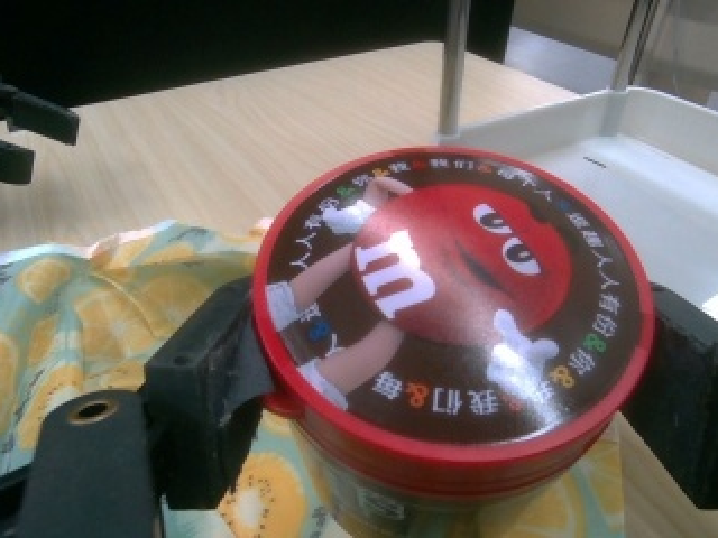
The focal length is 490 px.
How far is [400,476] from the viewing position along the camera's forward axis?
68 mm

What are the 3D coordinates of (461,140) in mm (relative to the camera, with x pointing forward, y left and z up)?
(300, -64, 80)

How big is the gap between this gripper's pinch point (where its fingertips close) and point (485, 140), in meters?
0.231

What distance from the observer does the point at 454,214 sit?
0.090 metres

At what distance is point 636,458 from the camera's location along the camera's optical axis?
8.34 inches

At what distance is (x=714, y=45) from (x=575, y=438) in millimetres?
1762

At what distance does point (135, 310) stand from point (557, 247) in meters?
0.239

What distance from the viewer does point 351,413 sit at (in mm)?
67

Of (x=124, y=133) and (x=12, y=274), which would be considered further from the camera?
(x=124, y=133)

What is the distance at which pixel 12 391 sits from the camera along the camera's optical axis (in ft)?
0.670

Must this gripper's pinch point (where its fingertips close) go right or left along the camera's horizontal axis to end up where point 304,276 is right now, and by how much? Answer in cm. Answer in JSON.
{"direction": "left", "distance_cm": 2.6}

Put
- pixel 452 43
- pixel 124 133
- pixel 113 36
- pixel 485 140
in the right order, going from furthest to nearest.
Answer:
pixel 113 36
pixel 124 133
pixel 485 140
pixel 452 43

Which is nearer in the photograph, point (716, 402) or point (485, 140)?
point (716, 402)

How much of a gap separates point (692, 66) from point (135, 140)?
1622mm

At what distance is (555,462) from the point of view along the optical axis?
0.068m

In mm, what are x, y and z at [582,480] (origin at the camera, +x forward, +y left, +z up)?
(129, -61, -58)

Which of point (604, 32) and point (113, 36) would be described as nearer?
point (113, 36)

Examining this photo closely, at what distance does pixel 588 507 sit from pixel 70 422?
0.404 feet

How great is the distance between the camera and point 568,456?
6.9 cm

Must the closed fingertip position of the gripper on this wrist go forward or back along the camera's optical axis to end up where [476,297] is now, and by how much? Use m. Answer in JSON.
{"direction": "back", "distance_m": 0.034}

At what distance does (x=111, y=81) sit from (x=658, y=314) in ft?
3.263

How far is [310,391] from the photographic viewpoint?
0.228 ft

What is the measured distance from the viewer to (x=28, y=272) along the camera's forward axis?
0.237 metres

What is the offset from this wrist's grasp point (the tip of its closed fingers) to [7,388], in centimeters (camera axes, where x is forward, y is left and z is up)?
(9.2, 15.6, -4.2)

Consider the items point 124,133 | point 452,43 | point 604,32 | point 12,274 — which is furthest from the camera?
point 604,32

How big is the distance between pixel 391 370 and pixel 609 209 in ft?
0.928

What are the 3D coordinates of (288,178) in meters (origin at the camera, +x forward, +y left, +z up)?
(0.412, 0.058, 0.076)
